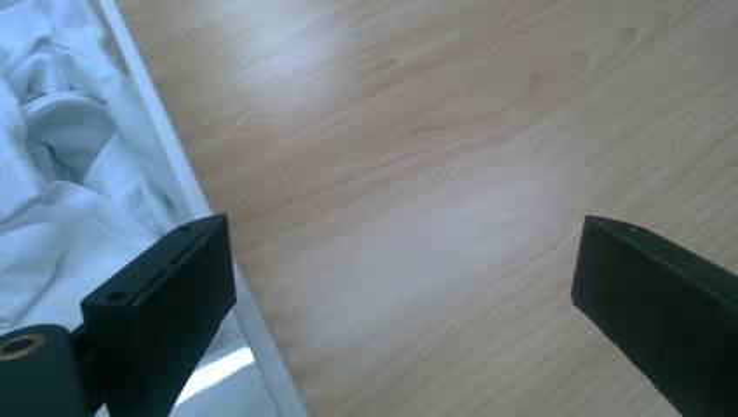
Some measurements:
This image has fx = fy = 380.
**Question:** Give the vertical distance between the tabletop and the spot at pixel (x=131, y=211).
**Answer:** ~3.1 cm.

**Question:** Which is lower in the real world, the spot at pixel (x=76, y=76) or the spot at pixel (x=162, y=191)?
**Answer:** The spot at pixel (x=162, y=191).

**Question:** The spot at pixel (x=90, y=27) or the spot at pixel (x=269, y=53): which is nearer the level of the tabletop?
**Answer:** The spot at pixel (x=269, y=53).

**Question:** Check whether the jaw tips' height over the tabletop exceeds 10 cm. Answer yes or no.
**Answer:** No.

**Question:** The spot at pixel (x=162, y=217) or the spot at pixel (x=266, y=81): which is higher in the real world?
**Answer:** The spot at pixel (x=162, y=217).

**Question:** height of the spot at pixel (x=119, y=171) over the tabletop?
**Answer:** ~3.9 cm.

